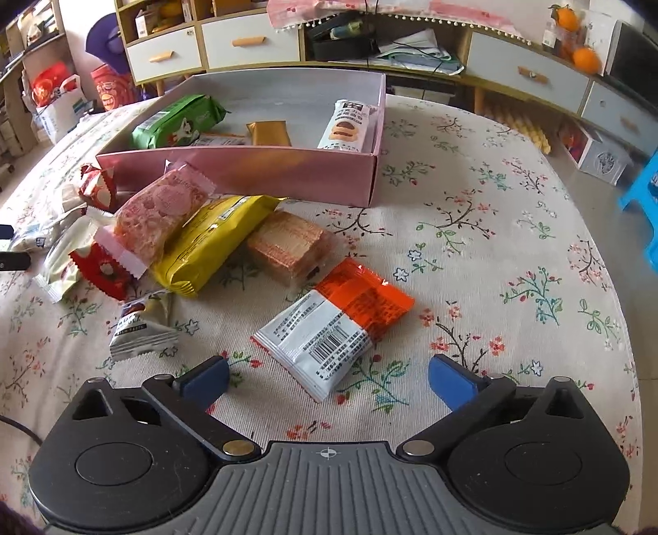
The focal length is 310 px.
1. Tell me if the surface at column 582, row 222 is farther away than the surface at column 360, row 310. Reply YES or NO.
YES
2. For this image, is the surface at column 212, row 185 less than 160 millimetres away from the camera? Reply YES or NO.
NO
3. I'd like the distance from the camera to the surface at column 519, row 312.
around 164 millimetres
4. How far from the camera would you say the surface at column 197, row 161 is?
around 201 millimetres
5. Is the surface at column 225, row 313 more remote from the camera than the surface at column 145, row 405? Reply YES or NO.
YES
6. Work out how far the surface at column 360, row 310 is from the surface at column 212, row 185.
around 145 millimetres
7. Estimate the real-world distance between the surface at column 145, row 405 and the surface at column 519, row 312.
around 194 millimetres
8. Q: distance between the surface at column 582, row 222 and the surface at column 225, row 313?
around 305 millimetres
